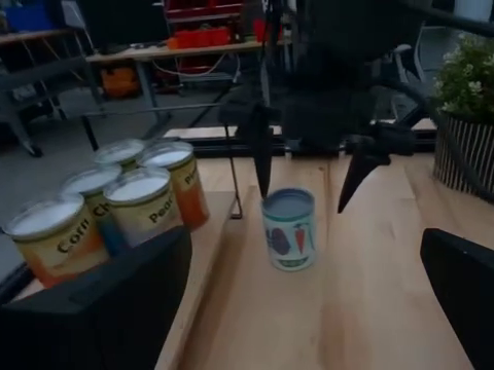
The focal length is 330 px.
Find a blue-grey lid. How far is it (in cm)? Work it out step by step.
Location: (287, 205)
Endpoints: (261, 204), (313, 204)
Size in pixels = 313 - 261 = 52 px
Physical size ≈ 6.3 cm
Distance from the camera = focal length * physical size / size in pixels = 330 * 6.3 / 52 = 40.0 cm
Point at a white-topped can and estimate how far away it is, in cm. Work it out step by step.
Location: (139, 194)
Endpoints: (114, 217), (170, 191)
Size in pixels = sqrt((170 - 114)^2 + (217 - 191)^2) = 62 px
Physical size ≈ 5.8 cm
Distance from the camera = focal length * physical size / size in pixels = 330 * 5.8 / 62 = 30.9 cm
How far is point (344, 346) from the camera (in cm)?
32.8
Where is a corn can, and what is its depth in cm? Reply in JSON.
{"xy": [51, 229], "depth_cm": 29.6}
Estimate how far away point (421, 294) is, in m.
0.374
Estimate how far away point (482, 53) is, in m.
0.463
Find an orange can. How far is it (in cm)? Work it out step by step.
Location: (169, 154)
Endpoints: (156, 143), (208, 212)
Size in pixels = sqrt((208 - 156)^2 + (212 - 143)^2) = 86 px
Physical size ≈ 10.9 cm
Distance from the camera = focal length * physical size / size in pixels = 330 * 10.9 / 86 = 41.8 cm
